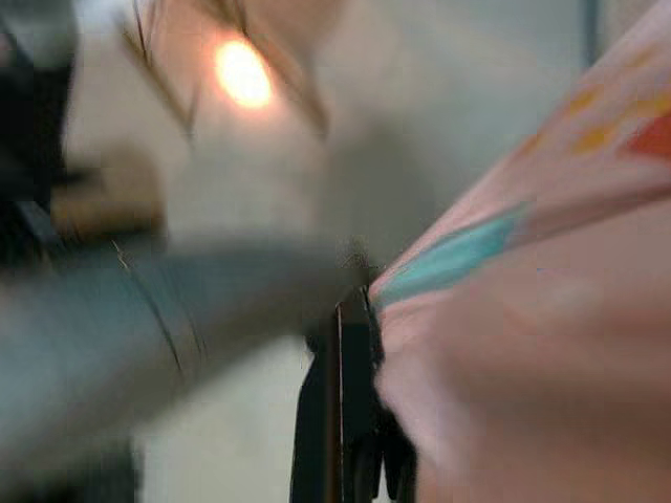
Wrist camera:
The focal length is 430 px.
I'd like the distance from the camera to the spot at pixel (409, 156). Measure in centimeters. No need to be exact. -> approx. 83 cm
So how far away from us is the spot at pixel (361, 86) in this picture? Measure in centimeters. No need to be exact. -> approx. 88 cm
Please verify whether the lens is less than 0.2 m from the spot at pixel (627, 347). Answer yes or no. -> yes
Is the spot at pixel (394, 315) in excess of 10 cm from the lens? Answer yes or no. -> no
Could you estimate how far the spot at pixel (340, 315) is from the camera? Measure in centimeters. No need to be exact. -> approx. 8 cm
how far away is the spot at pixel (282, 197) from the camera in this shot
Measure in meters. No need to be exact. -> approx. 0.91 m
